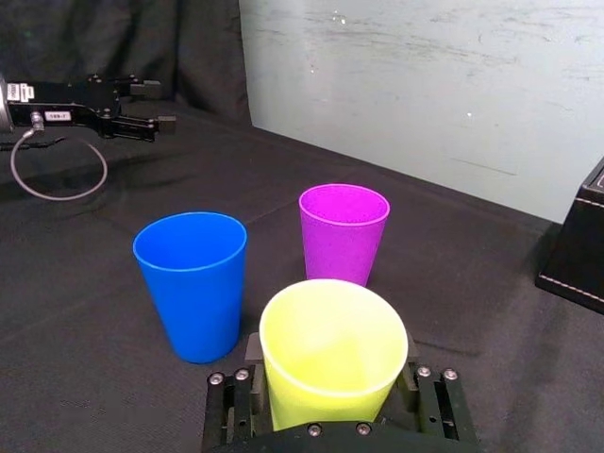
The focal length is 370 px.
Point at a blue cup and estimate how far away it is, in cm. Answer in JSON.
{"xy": [190, 254], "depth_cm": 25.0}
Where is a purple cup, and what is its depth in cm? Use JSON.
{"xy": [334, 226], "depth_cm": 23.8}
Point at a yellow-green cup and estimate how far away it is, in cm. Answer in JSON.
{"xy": [334, 339], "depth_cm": 18.4}
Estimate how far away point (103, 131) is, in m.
0.38
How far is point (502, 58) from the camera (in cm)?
62.4
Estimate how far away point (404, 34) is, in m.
0.72
